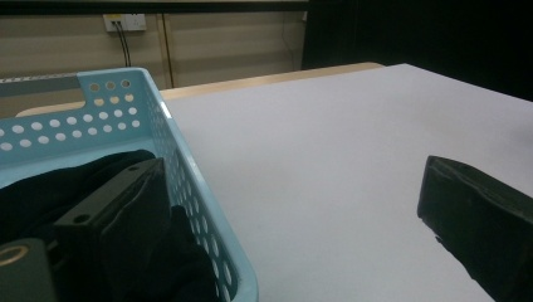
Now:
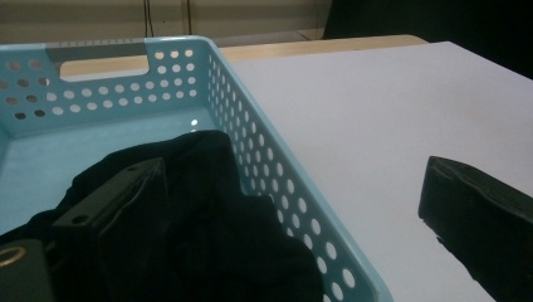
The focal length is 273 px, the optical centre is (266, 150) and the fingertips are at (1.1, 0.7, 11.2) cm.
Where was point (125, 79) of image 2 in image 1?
[59, 114]
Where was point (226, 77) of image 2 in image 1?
[153, 99]
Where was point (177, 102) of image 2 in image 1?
[121, 134]
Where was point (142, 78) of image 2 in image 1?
[79, 112]
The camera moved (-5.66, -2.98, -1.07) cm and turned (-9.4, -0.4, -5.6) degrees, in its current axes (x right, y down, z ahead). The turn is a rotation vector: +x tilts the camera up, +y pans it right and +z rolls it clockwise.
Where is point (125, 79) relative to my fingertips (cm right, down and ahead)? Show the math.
In image 1: (59, 114)
Lens distortion: small
Corrected for the turn = (59, 114) rotated by (9.4, 0.4, 5.6) degrees = (60, 46)
Disparity in x = 60 − 125 = -65 px
Pixels from centre = 60 − 266 = -206 px
Depth = (focal length × move right − pixels from centre × move ahead) ÷ disparity = (273 × (-5.66) − (-206) × (-1.07)) ÷ (-65) = (-1545.18 − 220.42) ÷ (-65) = -1765.6 ÷ (-65) = 27.2 cm
Right of the camera ≈ -14.2 cm
Down from the camera ≈ -7.1 cm
Offset = (right, down, depth) − fingertips = (-14.2, -7.1, 27.2) − (1.1, 0.7, 11.2) = (-15.3, -7.8, 16.0) cm
Between the fingers? no
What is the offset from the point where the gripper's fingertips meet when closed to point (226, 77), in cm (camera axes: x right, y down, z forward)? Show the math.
In image 1: (153, 99)
Lens distortion: small
Corrected for the turn = (153, 99) rotated by (9.4, 0.4, 5.6) degrees = (158, 40)
Disparity in x = 158 − 226 = -68 px
Pixels from centre = 158 − 266 = -108 px
Depth = (focal length × move right − pixels from centre × move ahead) ÷ disparity = (273 × (-5.66) − (-108) × (-1.07)) ÷ (-68) = (-1545.18 − 115.56) ÷ (-68) = -1660.74 ÷ (-68) = 24.4 cm
Right of the camera = (x − centre x) × depth ÷ focal length = (226 − 266) × 24.4 ÷ 273 = -3.6 cm
Down from the camera = (y − centre y) × depth ÷ focal length = (77 − 150) × 24.4 ÷ 273 = -6.5 cm
Offset = (right, down, depth) − fingertips = (-3.6, -6.5, 24.4) − (1.1, 0.7, 11.2) = (-4.7, -7.2, 13.2) cm
Between the fingers? no
